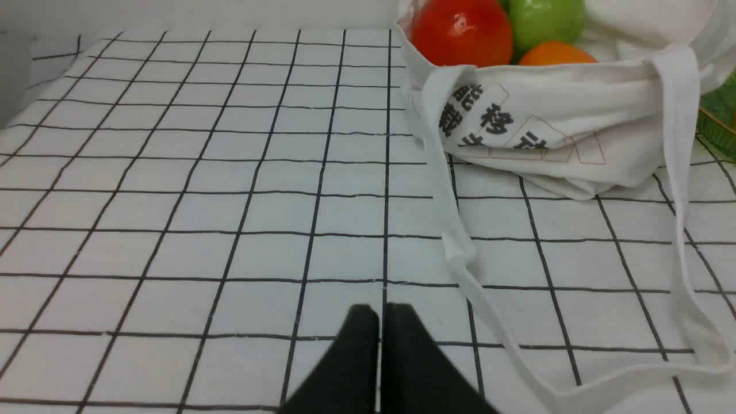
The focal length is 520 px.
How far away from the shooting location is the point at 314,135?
0.421 m

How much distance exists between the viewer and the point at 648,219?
0.342m

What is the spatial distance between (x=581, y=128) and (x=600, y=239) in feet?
0.232

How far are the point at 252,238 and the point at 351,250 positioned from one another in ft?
0.214

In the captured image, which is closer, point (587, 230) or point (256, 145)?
point (587, 230)

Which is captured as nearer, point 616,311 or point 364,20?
point 616,311

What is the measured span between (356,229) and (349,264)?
0.098 feet

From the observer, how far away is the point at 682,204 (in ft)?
0.962

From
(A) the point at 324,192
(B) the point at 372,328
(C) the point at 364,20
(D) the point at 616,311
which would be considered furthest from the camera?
(C) the point at 364,20

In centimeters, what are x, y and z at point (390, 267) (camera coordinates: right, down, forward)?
(1.2, 3.3, 31.3)

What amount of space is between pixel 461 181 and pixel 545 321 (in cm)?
12.4

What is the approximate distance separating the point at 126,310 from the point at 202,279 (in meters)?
0.043

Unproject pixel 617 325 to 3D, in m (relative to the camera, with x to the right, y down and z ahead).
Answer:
(0.133, 0.061, 0.282)

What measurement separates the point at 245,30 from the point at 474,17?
30.9 cm

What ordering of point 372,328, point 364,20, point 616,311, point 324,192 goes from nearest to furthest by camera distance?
point 372,328 < point 616,311 < point 324,192 < point 364,20

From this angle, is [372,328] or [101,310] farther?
[101,310]

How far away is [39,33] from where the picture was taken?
1.948ft

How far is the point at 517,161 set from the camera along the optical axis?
14.21 inches

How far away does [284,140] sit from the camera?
419 mm

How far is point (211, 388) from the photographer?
0.256m

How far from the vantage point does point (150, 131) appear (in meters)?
0.431

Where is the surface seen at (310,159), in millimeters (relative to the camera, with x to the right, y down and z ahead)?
(-46, -41, 396)

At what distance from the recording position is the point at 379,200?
1.176 feet
